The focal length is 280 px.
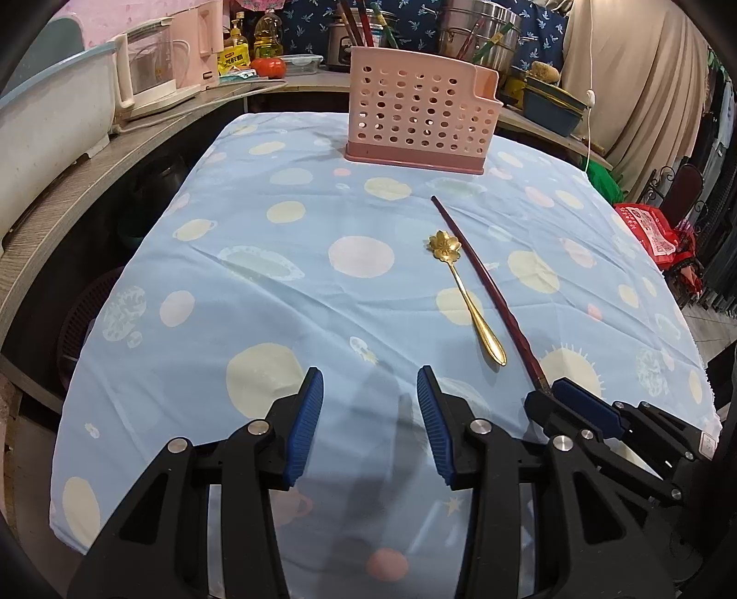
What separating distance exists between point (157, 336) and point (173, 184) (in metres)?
0.478

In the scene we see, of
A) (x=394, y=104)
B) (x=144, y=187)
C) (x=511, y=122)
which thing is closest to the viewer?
(x=394, y=104)

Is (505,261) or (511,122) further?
(511,122)

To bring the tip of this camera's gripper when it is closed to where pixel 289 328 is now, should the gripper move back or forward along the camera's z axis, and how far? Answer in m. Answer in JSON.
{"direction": "forward", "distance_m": 0.035}

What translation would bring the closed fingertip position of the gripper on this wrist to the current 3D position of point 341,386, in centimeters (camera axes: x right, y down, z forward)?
(-1.4, 1.2, 1.6)

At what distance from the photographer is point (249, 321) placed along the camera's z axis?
6.52 inches

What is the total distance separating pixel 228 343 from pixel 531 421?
18.8 centimetres

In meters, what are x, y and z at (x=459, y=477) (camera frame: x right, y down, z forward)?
(0.025, 0.048, 0.063)

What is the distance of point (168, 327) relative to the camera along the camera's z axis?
156 mm

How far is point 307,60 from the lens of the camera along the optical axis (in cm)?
62.5

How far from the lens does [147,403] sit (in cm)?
12.2

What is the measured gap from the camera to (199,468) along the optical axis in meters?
0.061

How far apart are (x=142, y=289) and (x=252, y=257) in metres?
0.099

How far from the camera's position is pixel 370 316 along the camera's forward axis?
177 millimetres

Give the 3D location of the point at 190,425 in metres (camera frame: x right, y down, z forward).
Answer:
(-0.097, 0.069, 0.120)

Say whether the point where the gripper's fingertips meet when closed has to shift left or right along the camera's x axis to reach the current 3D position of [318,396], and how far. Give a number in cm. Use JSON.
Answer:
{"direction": "left", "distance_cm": 2.1}

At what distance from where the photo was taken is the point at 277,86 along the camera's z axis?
380 mm

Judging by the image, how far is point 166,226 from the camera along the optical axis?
0.729 feet

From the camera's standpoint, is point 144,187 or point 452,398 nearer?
point 452,398

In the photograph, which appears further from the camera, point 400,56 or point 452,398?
point 400,56

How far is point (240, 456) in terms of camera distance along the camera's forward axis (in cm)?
6.2

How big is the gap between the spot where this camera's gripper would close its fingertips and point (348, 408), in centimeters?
2.6

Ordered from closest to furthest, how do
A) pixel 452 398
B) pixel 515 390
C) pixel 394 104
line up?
1. pixel 452 398
2. pixel 515 390
3. pixel 394 104

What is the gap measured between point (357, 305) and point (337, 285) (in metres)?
0.021

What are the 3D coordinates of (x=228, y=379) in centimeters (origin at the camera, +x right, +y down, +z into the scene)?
(-7.9, 4.5, 14.1)

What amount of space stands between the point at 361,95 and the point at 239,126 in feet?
0.896

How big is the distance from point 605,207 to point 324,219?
496mm
